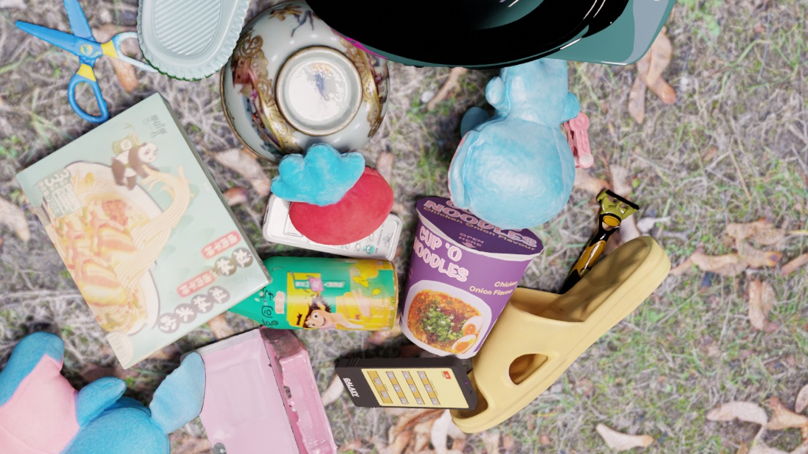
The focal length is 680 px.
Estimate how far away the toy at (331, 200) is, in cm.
59.0
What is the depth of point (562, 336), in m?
0.629
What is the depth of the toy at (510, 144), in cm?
62.0
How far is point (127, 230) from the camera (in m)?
0.568
